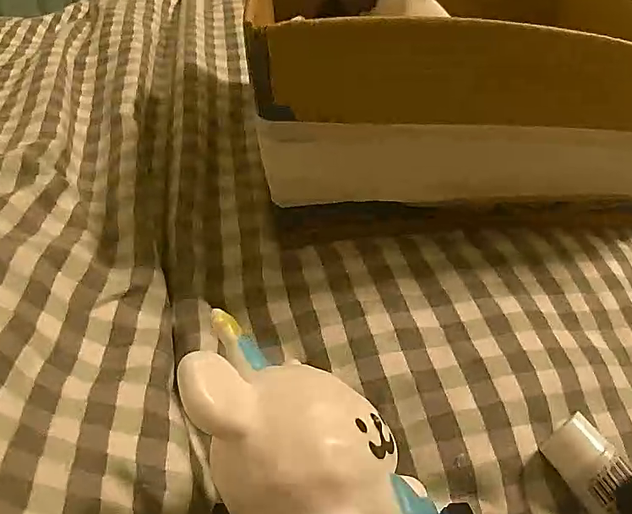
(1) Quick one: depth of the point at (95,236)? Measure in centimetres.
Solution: 21.3 cm
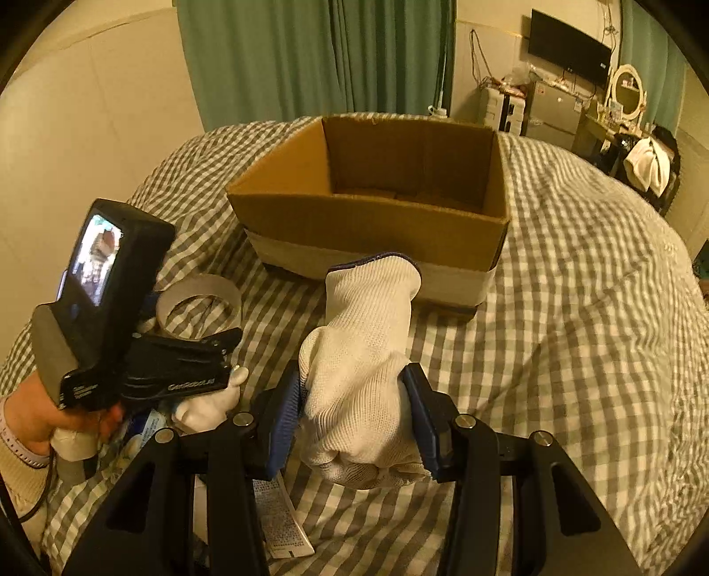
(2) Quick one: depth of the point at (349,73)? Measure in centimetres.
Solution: 164.9 cm
